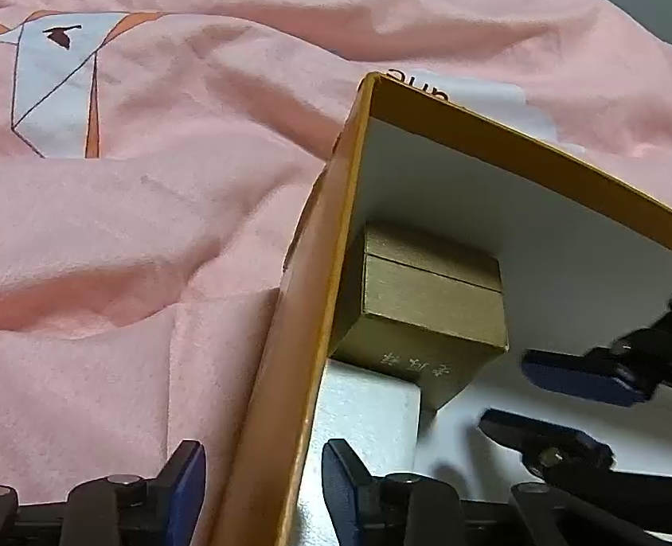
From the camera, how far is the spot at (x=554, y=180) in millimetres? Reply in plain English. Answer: Its depth is about 213mm.
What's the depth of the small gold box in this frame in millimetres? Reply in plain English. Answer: Somewhere near 218mm.
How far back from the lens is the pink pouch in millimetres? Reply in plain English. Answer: I don't see the pink pouch anywhere in the frame.
